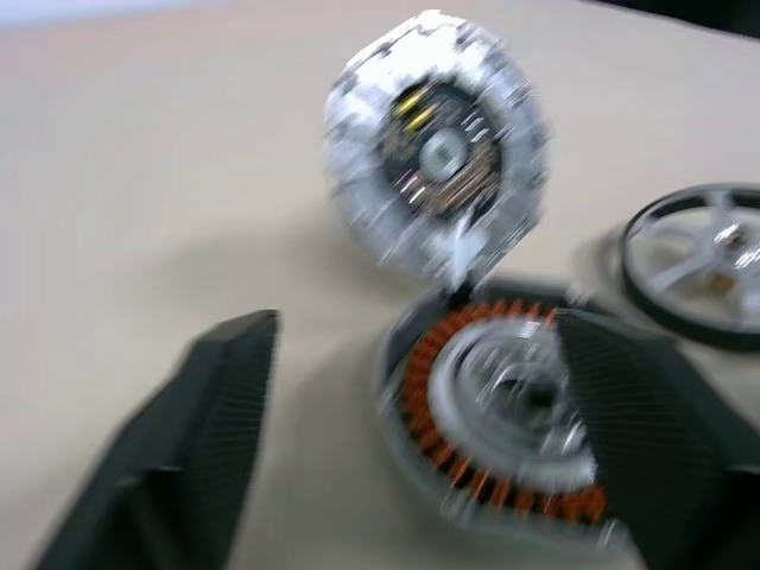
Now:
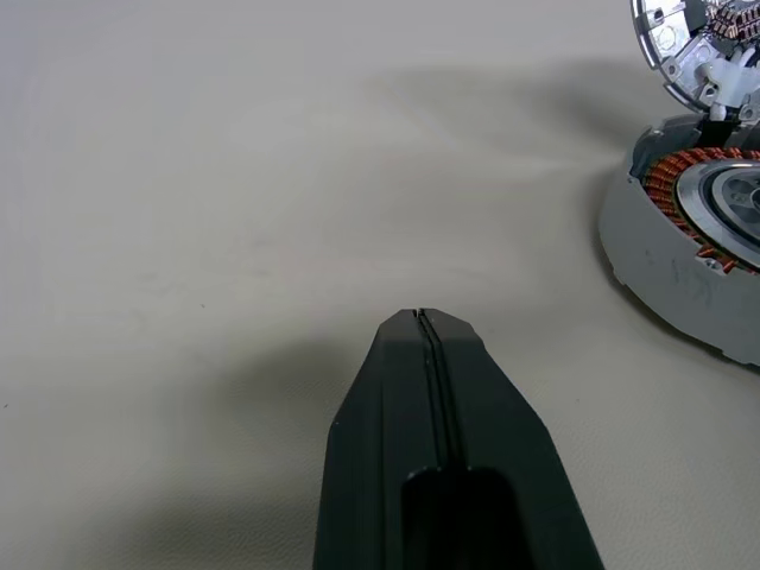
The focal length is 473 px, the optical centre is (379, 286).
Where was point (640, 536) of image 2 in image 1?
out of view
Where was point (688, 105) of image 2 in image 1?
[424, 283]
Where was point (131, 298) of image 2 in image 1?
out of view
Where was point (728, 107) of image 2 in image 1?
[458, 278]
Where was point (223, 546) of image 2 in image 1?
out of view
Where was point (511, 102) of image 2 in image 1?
[280, 281]
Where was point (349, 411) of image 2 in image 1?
on the gripper
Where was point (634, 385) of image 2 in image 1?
out of view
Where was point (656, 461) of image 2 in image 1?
out of view
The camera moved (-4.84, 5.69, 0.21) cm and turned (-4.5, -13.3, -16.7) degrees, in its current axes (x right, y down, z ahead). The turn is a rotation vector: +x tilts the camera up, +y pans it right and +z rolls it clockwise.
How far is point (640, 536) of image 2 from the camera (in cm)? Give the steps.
In image 1: out of view, so can't triangulate
Estimated depth ≈ 9.3 cm
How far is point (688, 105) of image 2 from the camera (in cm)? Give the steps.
In image 1: (424, 283)
Lens distortion: small
With the camera's turn undone = (424, 283) rotated by (4.5, 13.3, 16.7) degrees = (543, 275)
Parallax in y = 275 - 105 = 170 px
Pixels from centre = 275 - 286 = -11 px
Depth = (focal length × move down - pixels from centre × move ahead) / parallax = (473 × 5.69 - (-11) × 0.21) / 170 = (2691.37 - (-2.31)) / 170 = 2693.68 / 170 = 15.8 cm
